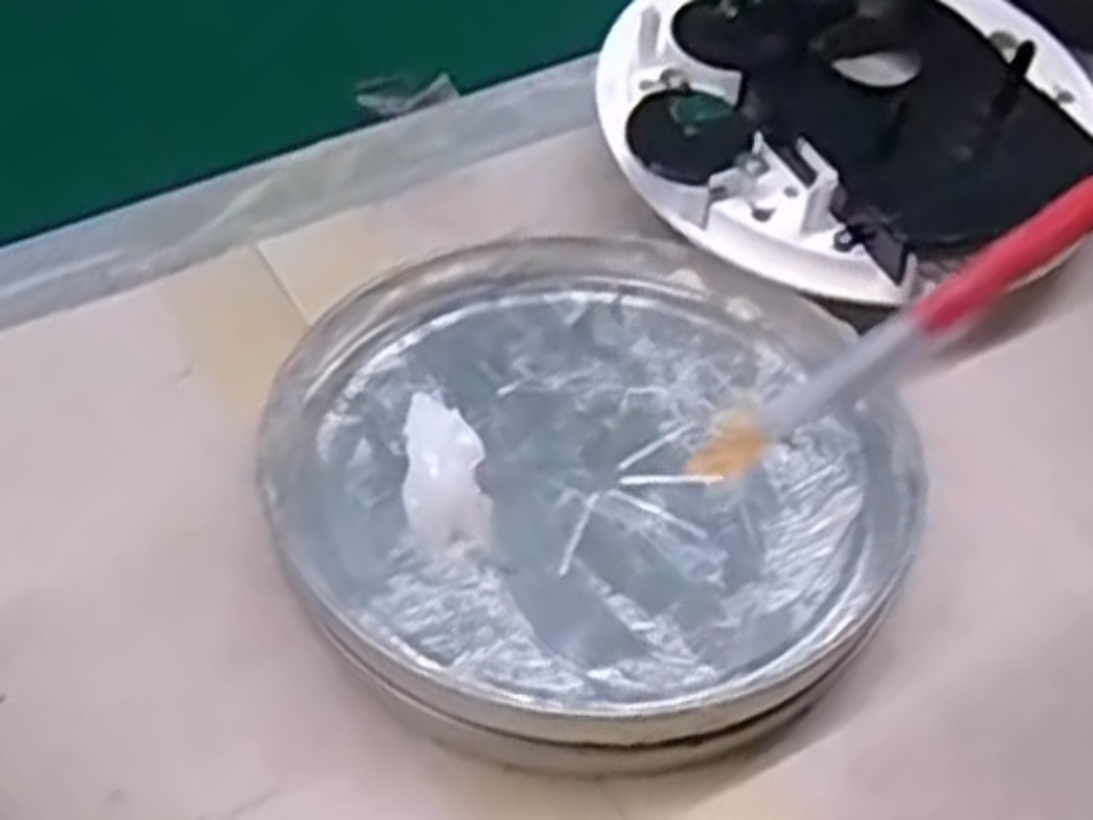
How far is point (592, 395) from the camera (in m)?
0.26
